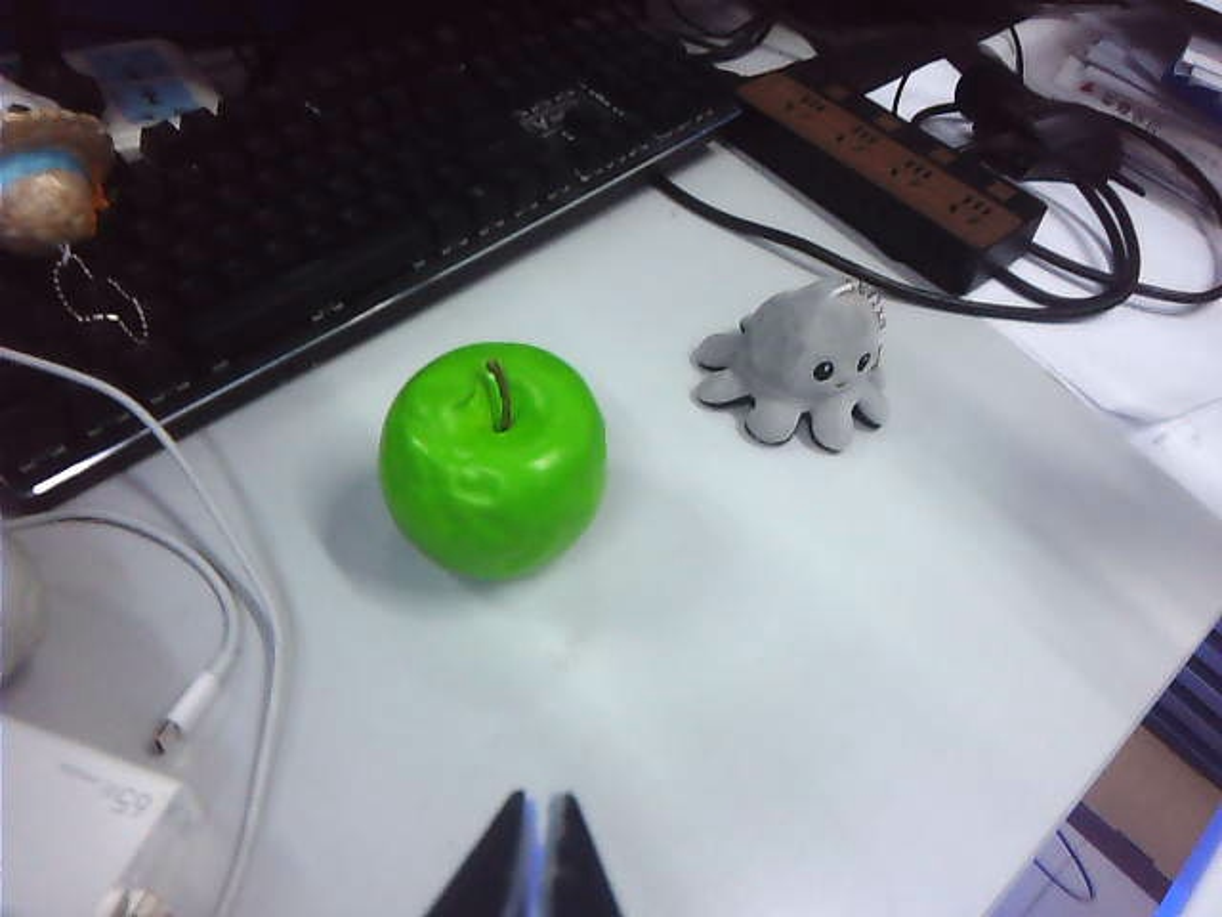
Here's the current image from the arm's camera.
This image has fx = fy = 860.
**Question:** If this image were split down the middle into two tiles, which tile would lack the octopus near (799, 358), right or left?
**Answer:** left

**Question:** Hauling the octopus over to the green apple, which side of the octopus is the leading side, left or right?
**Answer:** left

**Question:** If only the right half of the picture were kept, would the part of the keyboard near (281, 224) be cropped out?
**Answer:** yes

